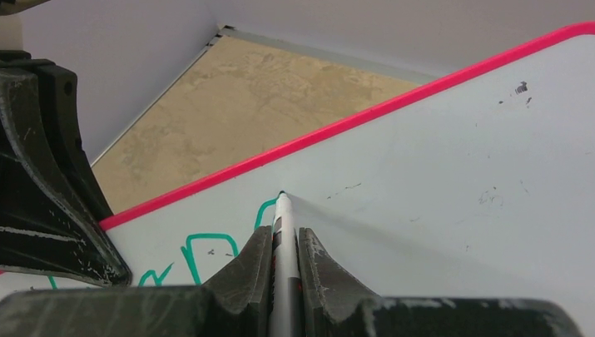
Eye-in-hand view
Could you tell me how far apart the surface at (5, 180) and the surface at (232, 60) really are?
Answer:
555mm
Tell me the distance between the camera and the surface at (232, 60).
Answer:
680mm
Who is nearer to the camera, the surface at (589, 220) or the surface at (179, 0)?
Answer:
the surface at (589, 220)
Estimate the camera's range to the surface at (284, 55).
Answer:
639mm
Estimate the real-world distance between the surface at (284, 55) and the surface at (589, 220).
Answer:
545mm
